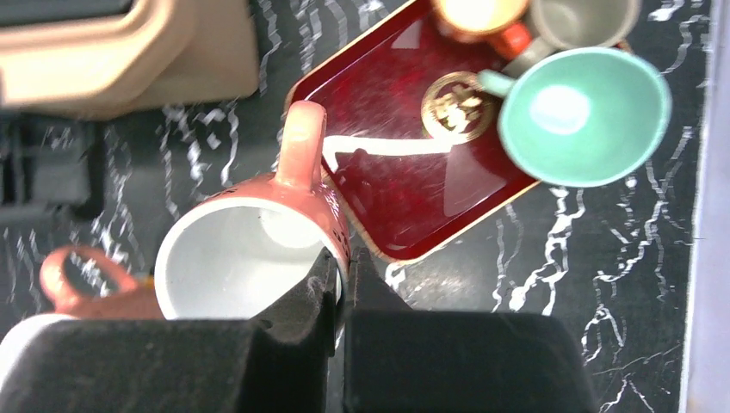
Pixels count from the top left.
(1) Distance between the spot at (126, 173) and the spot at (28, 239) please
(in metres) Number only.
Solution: 0.111
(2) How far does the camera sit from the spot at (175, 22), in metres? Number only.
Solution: 0.140
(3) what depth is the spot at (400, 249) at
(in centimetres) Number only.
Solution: 31.1
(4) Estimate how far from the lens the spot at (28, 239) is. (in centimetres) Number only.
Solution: 32.8
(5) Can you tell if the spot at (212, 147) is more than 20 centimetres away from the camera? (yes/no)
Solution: yes
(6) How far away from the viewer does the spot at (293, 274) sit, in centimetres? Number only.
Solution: 17.5
